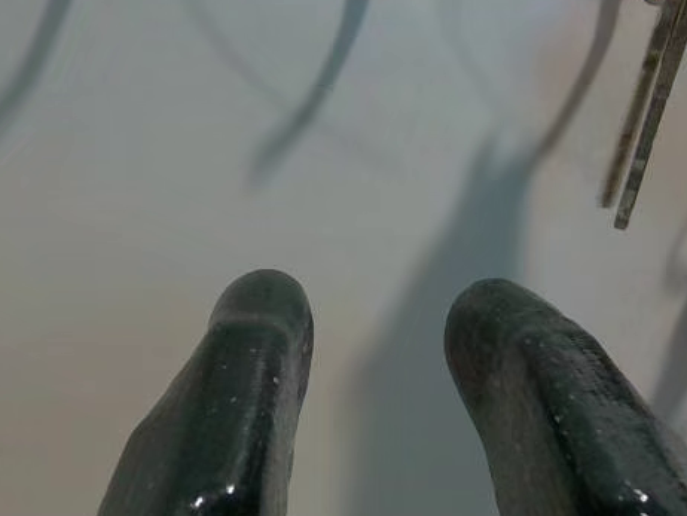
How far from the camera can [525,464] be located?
0.234ft

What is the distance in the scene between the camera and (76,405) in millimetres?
155

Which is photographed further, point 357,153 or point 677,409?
point 677,409

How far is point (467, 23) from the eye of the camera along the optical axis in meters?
0.144

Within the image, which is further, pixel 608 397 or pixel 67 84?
pixel 67 84

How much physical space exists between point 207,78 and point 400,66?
45mm

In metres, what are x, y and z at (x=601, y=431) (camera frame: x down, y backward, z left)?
(0.017, -0.061, -0.026)

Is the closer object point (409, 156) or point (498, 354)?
point (498, 354)

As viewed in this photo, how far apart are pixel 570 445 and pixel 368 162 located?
0.325 feet

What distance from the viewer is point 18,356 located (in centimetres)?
14.9

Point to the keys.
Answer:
[655,88]

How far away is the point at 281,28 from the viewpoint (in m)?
0.135

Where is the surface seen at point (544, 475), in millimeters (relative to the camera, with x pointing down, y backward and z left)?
(23, -66, -22)

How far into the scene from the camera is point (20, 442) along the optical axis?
157 mm

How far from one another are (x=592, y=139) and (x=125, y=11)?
0.389 ft

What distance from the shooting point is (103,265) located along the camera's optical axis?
14.5 centimetres

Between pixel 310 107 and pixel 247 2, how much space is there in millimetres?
27

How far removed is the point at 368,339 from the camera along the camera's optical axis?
0.537 feet
